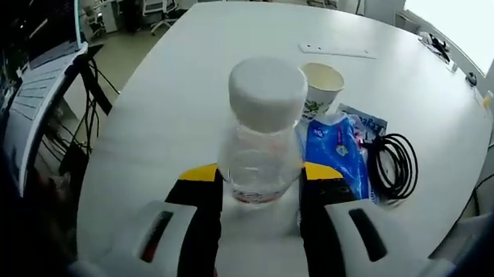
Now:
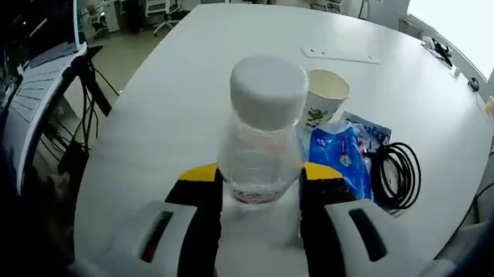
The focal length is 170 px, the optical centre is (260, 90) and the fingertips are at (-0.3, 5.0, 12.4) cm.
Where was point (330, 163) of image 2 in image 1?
[327, 152]
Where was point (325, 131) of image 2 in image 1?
[321, 123]
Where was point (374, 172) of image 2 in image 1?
[371, 162]
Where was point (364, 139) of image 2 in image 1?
[360, 130]
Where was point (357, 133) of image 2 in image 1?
[353, 124]
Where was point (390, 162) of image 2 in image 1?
[386, 152]
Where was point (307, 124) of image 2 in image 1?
[303, 116]
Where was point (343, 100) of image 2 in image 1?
[338, 91]
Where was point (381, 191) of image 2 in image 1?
[378, 181]
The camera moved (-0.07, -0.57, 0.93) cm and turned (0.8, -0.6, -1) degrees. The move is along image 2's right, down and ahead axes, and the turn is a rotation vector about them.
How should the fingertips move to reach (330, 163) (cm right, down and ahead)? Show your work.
In image 1: (327, 152)
Lens distortion: too large to triangulate
Estimated depth ≈ 18.5 cm
Right of the camera ≈ 8.7 cm
Down from the camera ≈ 9.1 cm
Offset = (right, down, depth) − fingertips = (8.7, 9.1, 18.5) − (-0.3, 5.0, 12.4) = (9.0, 4.1, 6.1) cm
Is that point where the fingertips would close? no
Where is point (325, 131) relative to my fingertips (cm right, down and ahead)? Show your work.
In image 1: (321, 123)
Lens distortion: small
Corrected for the turn = (321, 123) rotated by (-0.8, 0.6, 1) degrees = (323, 127)
Parallax in y = 127 − 131 = -4 px, too small to triangulate
Estimated depth ≈ 22.6 cm
Right of the camera ≈ 9.2 cm
Down from the camera ≈ 5.9 cm
Offset = (right, down, depth) − fingertips = (9.2, 5.9, 22.6) − (-0.3, 5.0, 12.4) = (9.5, 0.9, 10.2) cm
Is that point where the fingertips would close? no
